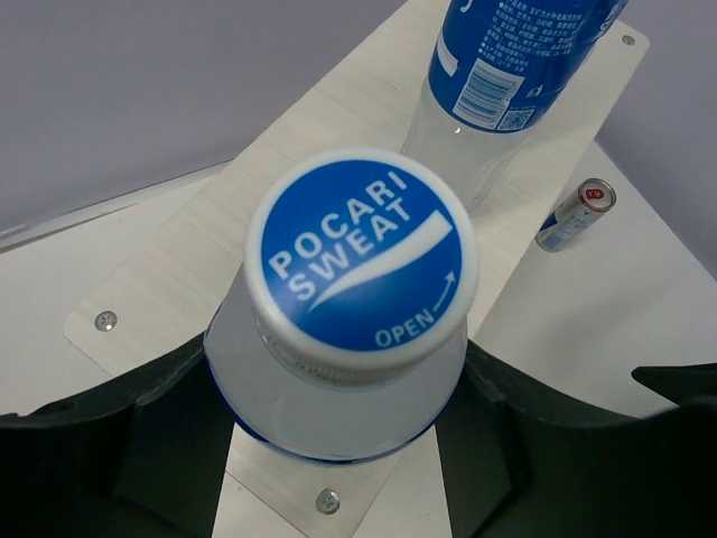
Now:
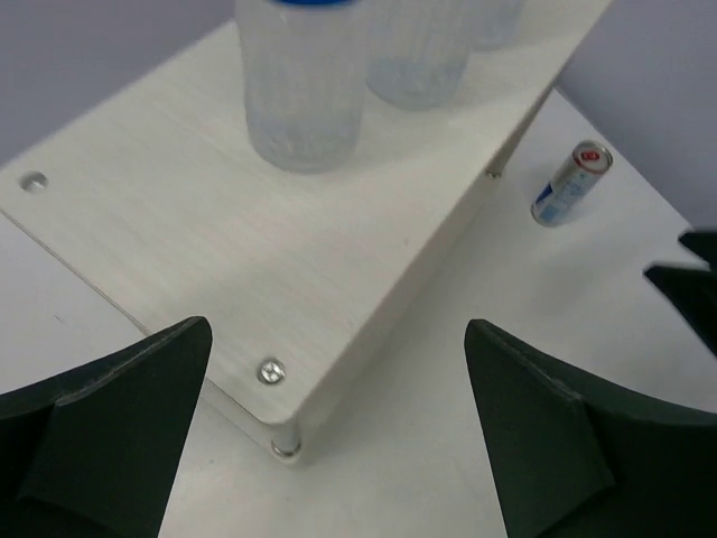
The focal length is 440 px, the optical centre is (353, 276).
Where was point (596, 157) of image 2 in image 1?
[601, 196]
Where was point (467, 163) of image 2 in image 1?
[488, 282]
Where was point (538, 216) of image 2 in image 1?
[541, 242]
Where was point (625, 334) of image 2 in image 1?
[619, 359]
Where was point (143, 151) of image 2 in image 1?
[198, 282]
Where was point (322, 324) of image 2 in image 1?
hidden
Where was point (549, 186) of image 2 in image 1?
[553, 216]
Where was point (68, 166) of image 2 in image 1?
[133, 300]
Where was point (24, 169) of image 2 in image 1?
[95, 306]
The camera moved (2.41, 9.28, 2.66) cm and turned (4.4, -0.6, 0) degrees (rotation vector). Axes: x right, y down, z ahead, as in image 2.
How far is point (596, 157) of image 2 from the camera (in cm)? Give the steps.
In image 1: (601, 196)
Lens distortion: small
Corrected for the turn = (601, 196) rotated by (-4.4, 0.6, 0) degrees = (604, 230)
Parallax in y = 230 - 157 = 73 px
Pixels from centre = 230 - 276 = -46 px
Depth = (focal length * move down - pixels from centre * move ahead) / parallax = (440 * 9.28 - (-46) * 2.66) / 73 = (4083.2 - (-122.36)) / 73 = 4205.56 / 73 = 57.6 cm
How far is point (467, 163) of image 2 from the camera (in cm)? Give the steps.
In image 1: (488, 282)
Lens distortion: small
Corrected for the turn = (488, 282) rotated by (-4.4, 0.6, 0) degrees = (494, 316)
Parallax in y = 316 - 163 = 153 px
Pixels from centre = 316 - 276 = 40 px
Depth = (focal length * move down - pixels from centre * move ahead) / parallax = (440 * 9.28 - 40 * 2.66) / 153 = (4083.2 - 106.4) / 153 = 3976.8 / 153 = 26.0 cm
